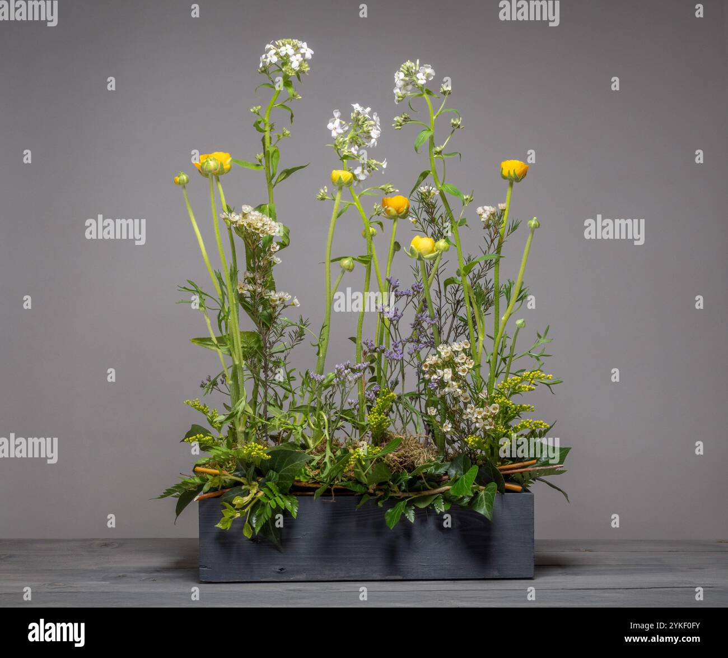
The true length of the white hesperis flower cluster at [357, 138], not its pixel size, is 0.1 m.
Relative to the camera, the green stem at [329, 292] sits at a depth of 1.4 m.
